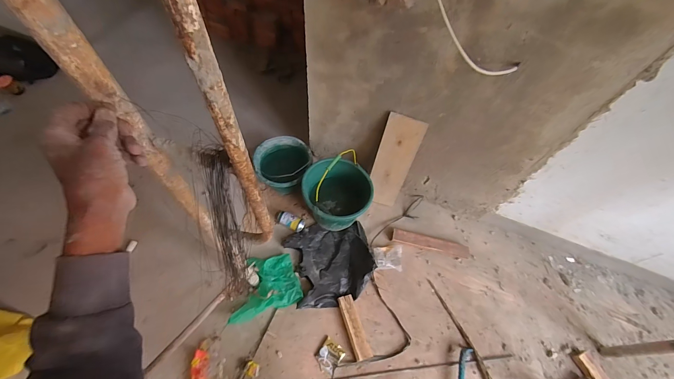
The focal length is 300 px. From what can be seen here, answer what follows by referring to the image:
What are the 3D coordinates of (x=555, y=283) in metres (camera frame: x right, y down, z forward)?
(0.946, 0.406, 1.301)

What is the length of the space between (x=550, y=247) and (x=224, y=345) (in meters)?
1.454

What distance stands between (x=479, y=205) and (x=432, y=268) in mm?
357

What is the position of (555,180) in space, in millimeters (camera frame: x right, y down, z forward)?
(768, -33, 1061)

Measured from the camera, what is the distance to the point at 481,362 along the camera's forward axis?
3.722ft

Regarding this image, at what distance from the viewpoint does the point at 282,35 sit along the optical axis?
1939 mm

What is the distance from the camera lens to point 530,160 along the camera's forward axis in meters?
1.050

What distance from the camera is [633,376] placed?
114.7 cm

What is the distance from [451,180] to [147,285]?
1.273m

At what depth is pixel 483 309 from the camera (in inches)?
49.21

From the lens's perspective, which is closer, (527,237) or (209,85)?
(209,85)

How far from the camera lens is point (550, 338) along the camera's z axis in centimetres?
120.2

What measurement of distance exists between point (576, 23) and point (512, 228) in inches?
37.38

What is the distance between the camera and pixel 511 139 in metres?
1.011

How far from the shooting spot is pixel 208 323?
3.676 ft

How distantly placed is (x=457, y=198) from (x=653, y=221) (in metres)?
0.659

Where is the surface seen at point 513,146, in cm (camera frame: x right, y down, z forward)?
(60.6, -14.8, 103.2)

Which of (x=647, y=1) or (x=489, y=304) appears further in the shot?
(x=489, y=304)

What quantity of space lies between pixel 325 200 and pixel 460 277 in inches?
26.48

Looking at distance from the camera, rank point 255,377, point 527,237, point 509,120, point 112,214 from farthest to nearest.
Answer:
point 527,237 → point 255,377 → point 509,120 → point 112,214

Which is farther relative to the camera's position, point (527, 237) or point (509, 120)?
point (527, 237)

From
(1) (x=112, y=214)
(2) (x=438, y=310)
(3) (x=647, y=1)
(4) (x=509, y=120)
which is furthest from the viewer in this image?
(2) (x=438, y=310)

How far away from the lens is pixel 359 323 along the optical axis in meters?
1.157
